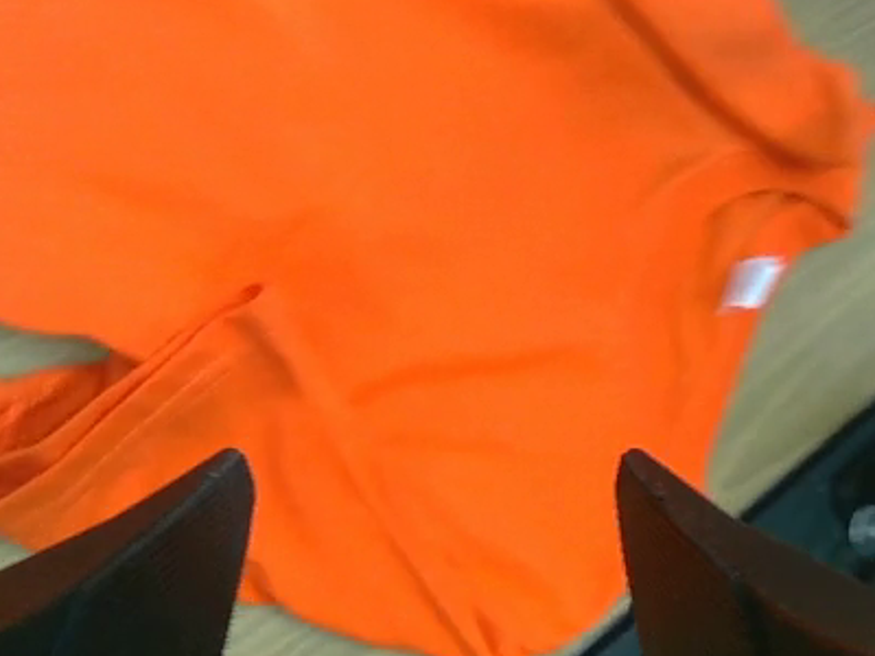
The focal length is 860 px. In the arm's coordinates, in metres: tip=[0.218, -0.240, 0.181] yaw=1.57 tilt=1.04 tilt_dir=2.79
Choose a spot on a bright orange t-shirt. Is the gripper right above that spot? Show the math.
Bright orange t-shirt: at (399, 138)
Going straight down, the gripper lands at: (204, 447)
Offset right in the picture: about 0.070 m
Offset up in the picture: about 0.117 m
Picture right, in the arm's axes = (cos(yaw), sin(yaw)) = (cos(1.57), sin(1.57)) = (0.001, 1.000)
Picture up, in the arm's axes = (-sin(yaw), cos(yaw)) = (-1.000, 0.001)
Move = offset right * picture right + offset up * picture up = 0.070 * (0.001, 1.000) + 0.117 * (-1.000, 0.001) = (-0.117, 0.070) m
New position = tip + move = (0.218, -0.240) + (-0.117, 0.070) = (0.101, -0.170) m
Distance to move = sqrt((-0.117)^2 + 0.070^2) = 0.136 m
Lined up (within 0.02 m)? 0.136 >= 0.02, so no
